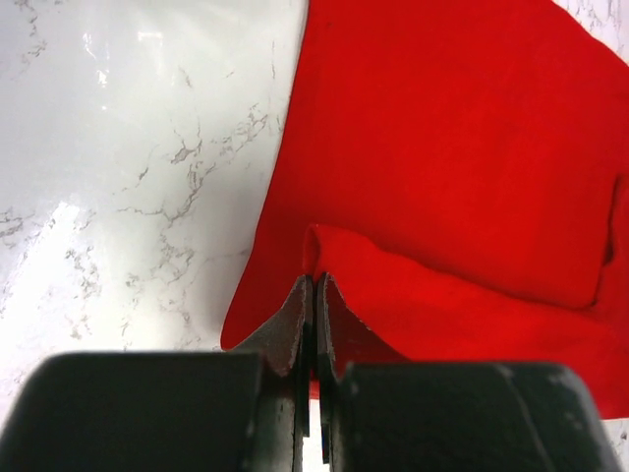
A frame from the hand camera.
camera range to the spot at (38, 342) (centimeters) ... 18
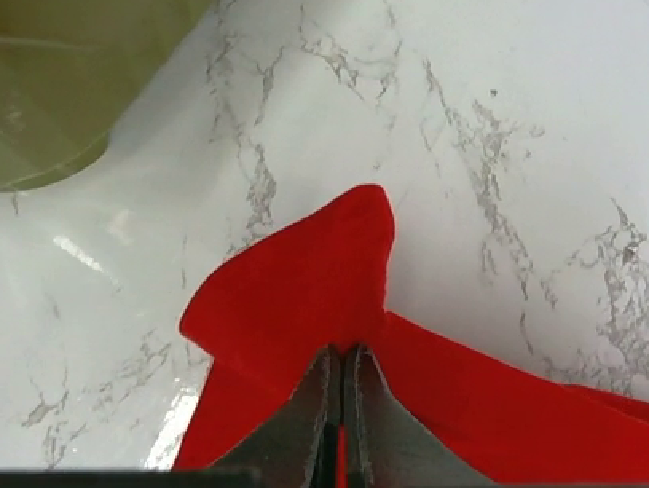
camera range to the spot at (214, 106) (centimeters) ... 27
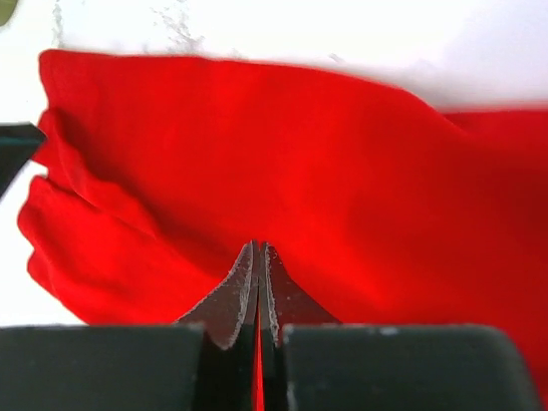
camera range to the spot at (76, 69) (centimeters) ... 31
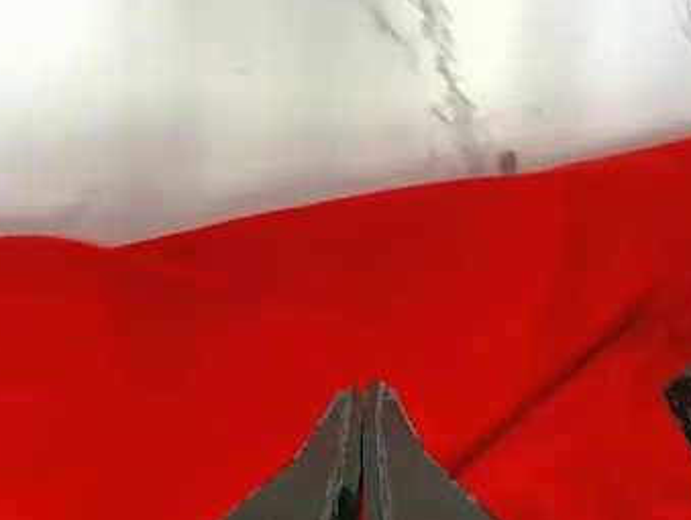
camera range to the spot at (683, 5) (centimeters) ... 26
